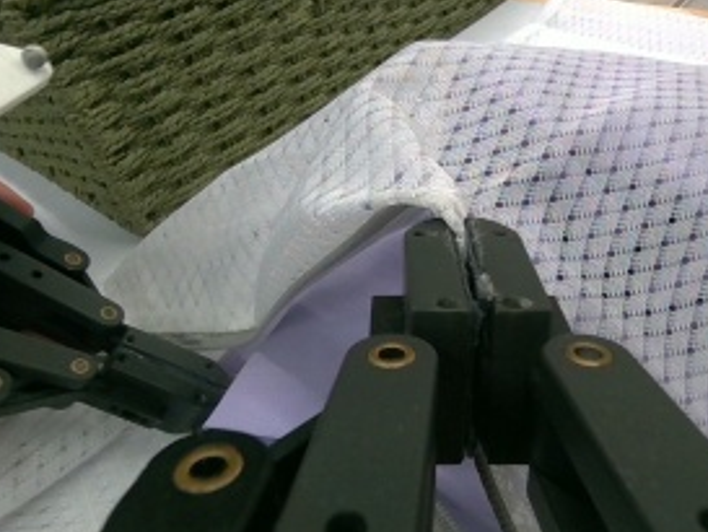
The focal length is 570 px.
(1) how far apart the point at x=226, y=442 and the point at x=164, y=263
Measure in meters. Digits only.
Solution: 0.175
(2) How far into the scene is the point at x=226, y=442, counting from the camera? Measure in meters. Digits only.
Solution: 0.063
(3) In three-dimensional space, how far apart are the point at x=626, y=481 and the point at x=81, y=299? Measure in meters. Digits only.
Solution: 0.174
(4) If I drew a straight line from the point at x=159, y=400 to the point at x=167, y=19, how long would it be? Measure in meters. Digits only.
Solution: 0.176
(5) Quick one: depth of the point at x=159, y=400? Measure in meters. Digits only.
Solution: 0.192
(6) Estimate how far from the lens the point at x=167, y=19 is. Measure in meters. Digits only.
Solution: 0.268
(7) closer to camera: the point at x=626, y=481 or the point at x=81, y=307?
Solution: point at x=626, y=481
